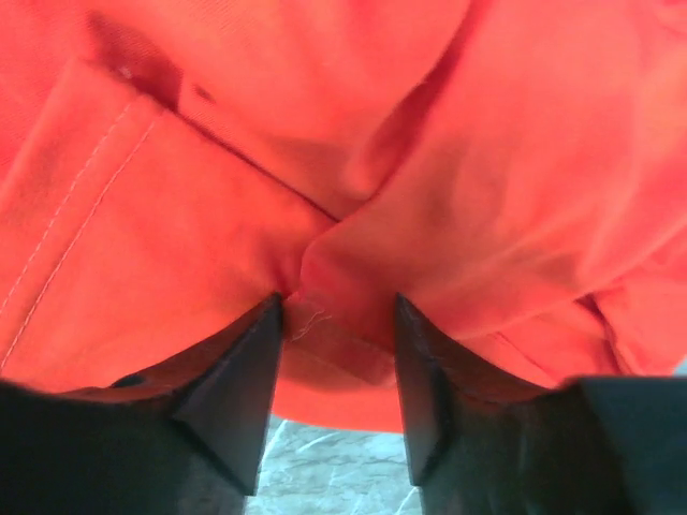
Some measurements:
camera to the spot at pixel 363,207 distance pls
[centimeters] 11.6 centimeters
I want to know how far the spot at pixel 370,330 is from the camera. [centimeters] 14.4 centimeters
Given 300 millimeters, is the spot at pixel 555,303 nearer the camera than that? yep
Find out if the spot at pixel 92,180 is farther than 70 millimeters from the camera yep
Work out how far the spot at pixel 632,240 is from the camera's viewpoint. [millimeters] 137 millimeters
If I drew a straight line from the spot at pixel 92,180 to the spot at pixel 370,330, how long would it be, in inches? 3.6 inches
